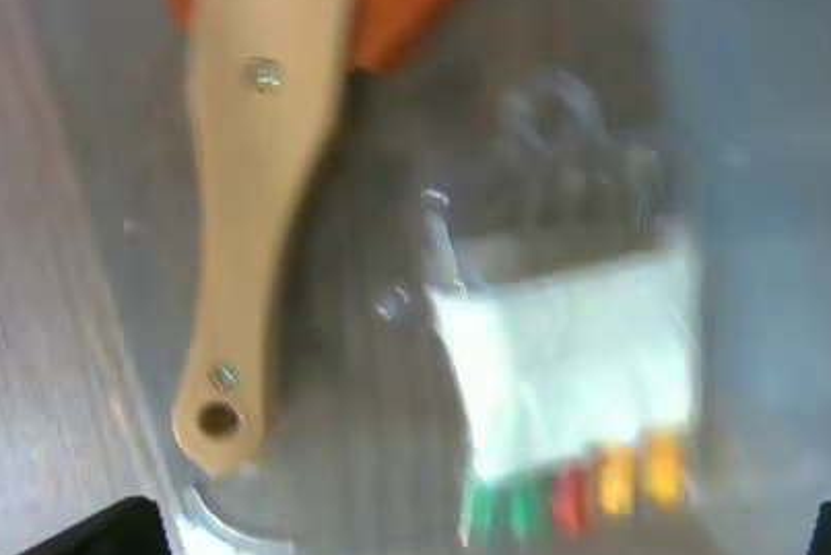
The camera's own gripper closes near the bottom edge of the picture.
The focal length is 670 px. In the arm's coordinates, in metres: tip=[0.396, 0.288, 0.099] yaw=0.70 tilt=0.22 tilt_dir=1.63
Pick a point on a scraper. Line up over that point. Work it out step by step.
Scraper: pixel (258, 230)
Where the gripper would land: (443, 362)
Error right in the picture ≈ -0.044 m
Error up in the picture ≈ 0.030 m
Picture right, in the arm's axes = (cos(yaw), sin(yaw)) = (cos(0.70), sin(0.70)) = (0.765, 0.644)
Picture up, in the arm's axes = (-sin(yaw), cos(yaw)) = (-0.644, 0.765)
Move = error right × picture right + error up × picture up = -0.044 × (0.765, 0.644) + 0.030 × (-0.644, 0.765) = (-0.053, -0.005) m
Goal = tip + move = (0.396, 0.288) + (-0.053, -0.005) = (0.343, 0.283) m
Distance to move = √((-0.053)² + (-0.005)²) = 0.053 m
Lined up already (within 0.02 m)? 0.053 ≥ 0.02, so no
